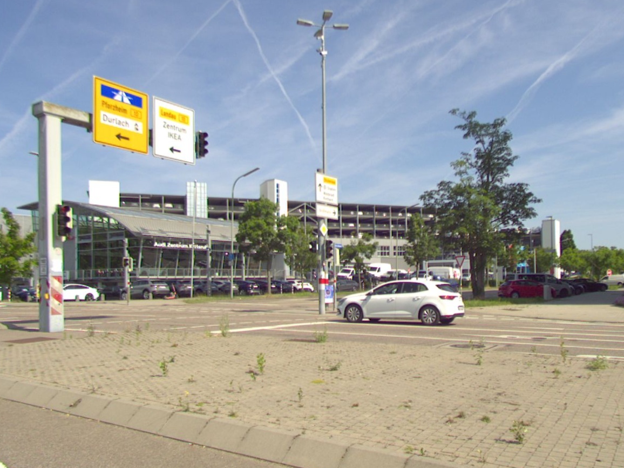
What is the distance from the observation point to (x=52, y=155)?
14.7 m

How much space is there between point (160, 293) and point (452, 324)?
30.0 meters

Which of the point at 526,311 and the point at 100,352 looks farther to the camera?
the point at 526,311

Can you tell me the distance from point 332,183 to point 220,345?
1583 cm

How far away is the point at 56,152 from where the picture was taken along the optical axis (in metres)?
14.7

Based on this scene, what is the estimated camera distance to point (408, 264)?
62.0 metres

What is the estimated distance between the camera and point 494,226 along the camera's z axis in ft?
100

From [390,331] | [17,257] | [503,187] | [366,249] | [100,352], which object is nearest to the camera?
[100,352]

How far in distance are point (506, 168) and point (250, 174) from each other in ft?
59.1

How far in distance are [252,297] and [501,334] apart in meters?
32.1

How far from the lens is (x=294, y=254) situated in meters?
52.7

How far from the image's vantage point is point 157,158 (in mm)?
17283

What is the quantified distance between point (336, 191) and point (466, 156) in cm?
1608

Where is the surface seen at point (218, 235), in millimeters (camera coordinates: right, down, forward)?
(-12511, 188, 73648)

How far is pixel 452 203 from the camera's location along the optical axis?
35051 millimetres

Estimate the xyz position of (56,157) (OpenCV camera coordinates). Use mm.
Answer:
(-6706, -1940, 14729)

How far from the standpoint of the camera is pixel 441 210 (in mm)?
34012

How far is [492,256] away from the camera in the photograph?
3215 centimetres

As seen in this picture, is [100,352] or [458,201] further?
[458,201]

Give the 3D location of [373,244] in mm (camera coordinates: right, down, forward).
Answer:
(6011, 986, 52171)

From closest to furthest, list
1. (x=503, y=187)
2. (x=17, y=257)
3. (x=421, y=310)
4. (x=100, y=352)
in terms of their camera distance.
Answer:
1. (x=100, y=352)
2. (x=421, y=310)
3. (x=503, y=187)
4. (x=17, y=257)

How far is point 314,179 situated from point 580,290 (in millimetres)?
33354

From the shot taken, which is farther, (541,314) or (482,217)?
(482,217)
